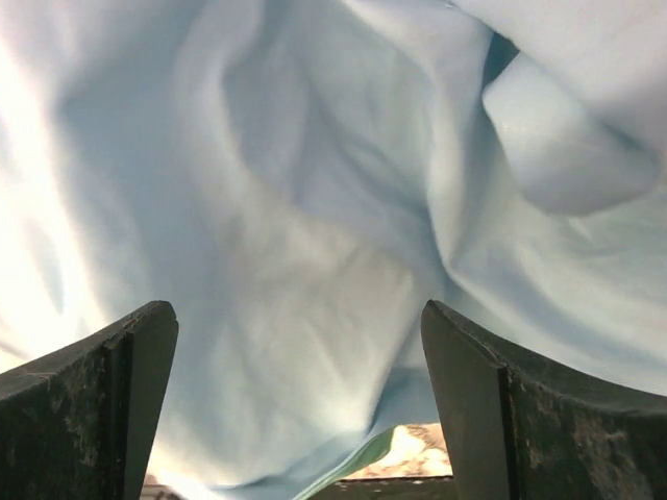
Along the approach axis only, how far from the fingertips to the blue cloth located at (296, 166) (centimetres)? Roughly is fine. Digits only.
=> 7
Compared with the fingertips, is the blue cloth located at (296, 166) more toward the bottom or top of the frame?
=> top
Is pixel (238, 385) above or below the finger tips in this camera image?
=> below
